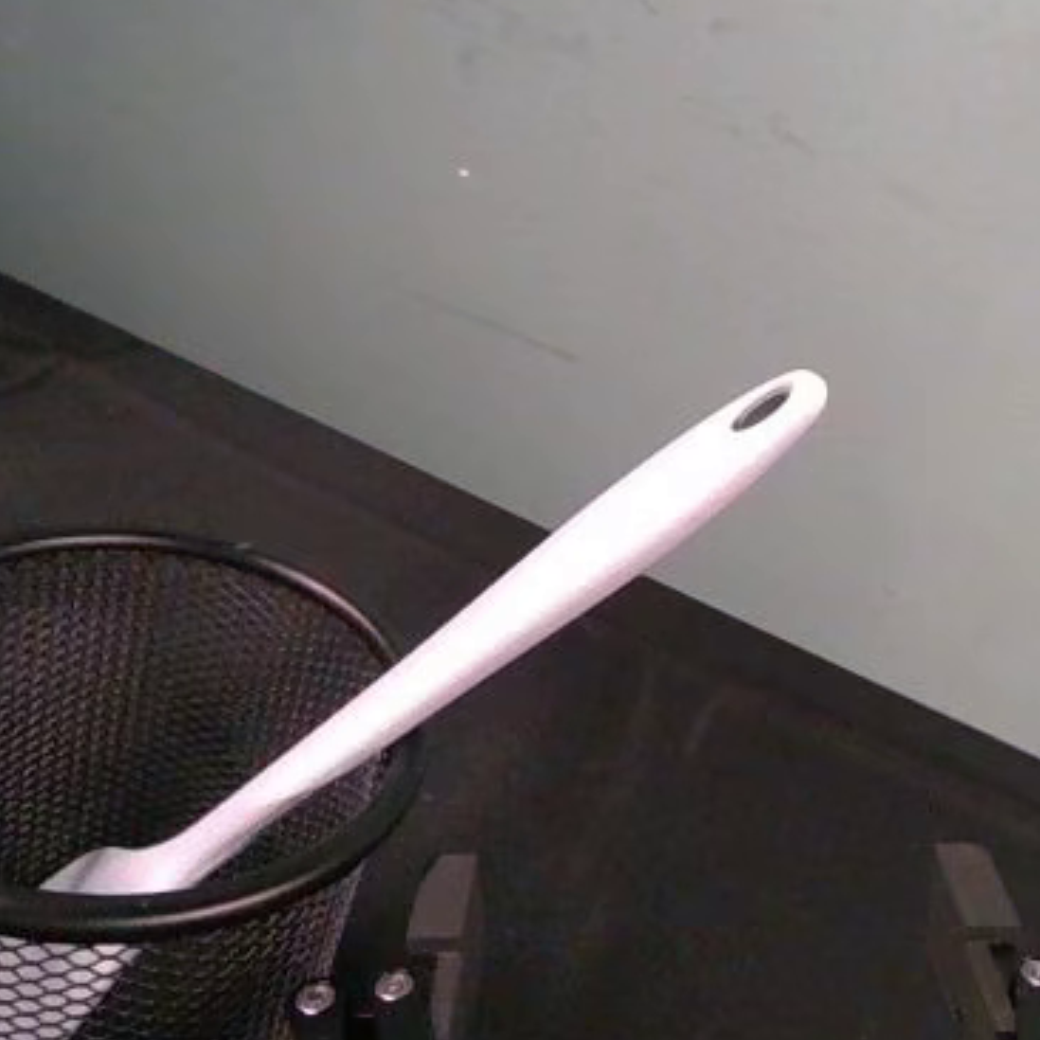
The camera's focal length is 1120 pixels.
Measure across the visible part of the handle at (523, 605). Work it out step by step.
Actual size: about 13.1 cm
Edges: (185, 860), (822, 382)
Size in the image = sqrt((822 - 185)^2 + (860 - 382)^2) = 796 px
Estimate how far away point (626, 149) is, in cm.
69.6
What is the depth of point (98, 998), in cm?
15.2
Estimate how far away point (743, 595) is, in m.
0.789
